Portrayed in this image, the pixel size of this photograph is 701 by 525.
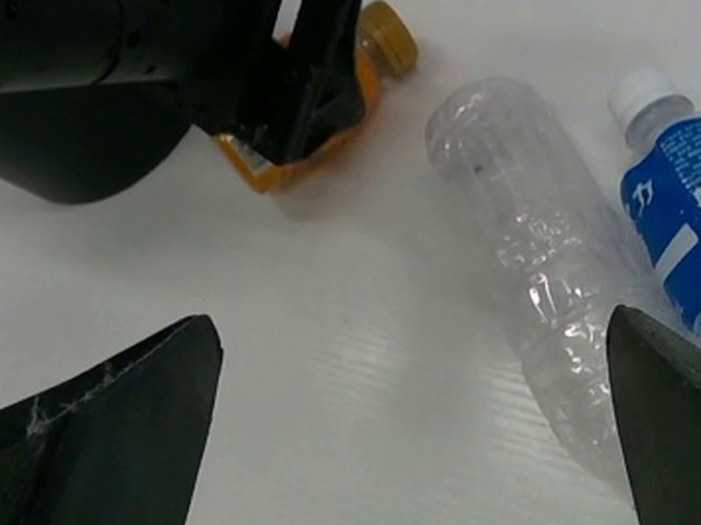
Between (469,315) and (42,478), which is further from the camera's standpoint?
(469,315)

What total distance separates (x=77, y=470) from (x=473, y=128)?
0.266 m

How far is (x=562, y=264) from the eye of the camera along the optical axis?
1.060ft

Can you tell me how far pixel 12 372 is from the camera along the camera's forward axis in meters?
0.495

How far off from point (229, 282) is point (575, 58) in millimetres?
221

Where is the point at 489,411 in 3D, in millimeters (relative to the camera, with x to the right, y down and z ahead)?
(62, 66, 343)

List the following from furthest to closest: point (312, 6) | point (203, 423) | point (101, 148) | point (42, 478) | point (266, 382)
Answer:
point (101, 148)
point (266, 382)
point (312, 6)
point (203, 423)
point (42, 478)

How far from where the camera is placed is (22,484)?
0.087 metres

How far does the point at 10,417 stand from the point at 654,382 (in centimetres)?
8.8

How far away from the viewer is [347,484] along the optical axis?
36.4cm

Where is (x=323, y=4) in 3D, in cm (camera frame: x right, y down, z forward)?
(-1.0, -10.1, 30.3)

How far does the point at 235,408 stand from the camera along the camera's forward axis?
408mm

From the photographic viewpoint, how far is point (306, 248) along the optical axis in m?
0.422

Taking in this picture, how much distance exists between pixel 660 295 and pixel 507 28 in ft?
0.596

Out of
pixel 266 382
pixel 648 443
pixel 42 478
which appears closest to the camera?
pixel 42 478

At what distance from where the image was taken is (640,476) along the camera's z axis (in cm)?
12.3

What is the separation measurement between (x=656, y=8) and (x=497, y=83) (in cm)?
10.7

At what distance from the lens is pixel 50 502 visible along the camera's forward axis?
9.2cm

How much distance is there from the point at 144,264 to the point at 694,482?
0.413 metres

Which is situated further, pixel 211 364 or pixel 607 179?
pixel 607 179

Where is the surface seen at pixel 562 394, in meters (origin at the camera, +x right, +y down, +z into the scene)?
(0.091, 0.056, 0.327)

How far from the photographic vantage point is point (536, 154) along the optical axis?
32.9cm

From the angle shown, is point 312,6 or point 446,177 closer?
point 312,6
